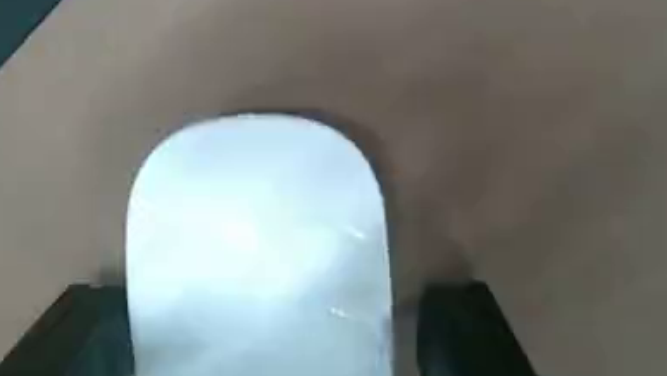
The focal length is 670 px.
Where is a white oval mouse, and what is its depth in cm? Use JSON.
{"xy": [257, 249], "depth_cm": 14.0}
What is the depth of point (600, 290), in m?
0.16
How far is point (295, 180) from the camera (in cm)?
13.8
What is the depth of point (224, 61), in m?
0.15
